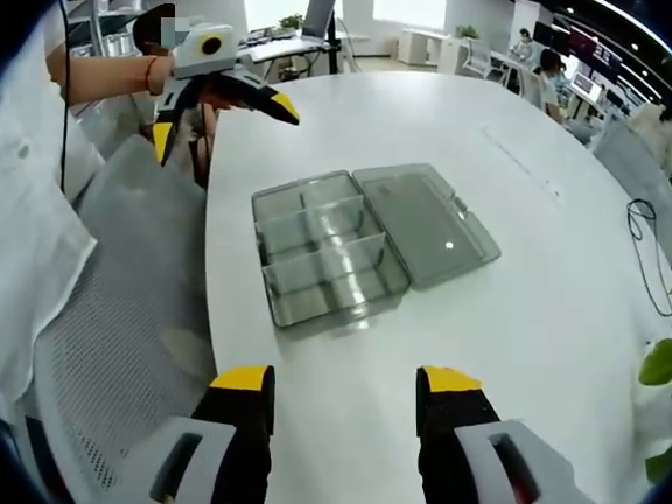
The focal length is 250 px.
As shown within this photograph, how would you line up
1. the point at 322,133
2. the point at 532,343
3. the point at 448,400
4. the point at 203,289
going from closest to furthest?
1. the point at 448,400
2. the point at 532,343
3. the point at 203,289
4. the point at 322,133

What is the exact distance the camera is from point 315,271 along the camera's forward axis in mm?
225

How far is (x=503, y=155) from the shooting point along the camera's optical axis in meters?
0.39

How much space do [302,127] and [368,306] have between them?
0.39 meters

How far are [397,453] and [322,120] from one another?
0.53 meters

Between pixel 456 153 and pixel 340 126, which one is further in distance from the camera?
pixel 340 126

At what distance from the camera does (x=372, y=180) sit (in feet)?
0.94

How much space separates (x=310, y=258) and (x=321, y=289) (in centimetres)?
4.7

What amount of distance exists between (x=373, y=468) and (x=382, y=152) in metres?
0.41

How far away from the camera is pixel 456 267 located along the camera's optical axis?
0.22m

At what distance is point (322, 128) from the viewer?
1.416 feet

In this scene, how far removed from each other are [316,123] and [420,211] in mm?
313

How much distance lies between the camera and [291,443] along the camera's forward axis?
15.8cm

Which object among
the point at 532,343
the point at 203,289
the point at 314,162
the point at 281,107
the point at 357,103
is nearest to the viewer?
the point at 532,343

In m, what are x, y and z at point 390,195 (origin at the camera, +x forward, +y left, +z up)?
(0.277, -0.062, 0.066)

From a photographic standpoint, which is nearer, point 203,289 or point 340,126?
point 203,289

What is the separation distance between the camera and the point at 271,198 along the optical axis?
265 millimetres

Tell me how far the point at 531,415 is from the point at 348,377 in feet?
0.64

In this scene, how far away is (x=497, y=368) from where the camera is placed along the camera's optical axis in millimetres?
181

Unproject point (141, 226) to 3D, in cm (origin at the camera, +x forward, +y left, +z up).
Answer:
(21.7, 22.2, 3.0)

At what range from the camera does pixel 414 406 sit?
172 millimetres

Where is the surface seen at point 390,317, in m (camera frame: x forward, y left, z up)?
(0.221, -0.050, -0.061)

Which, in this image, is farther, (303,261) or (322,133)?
(322,133)
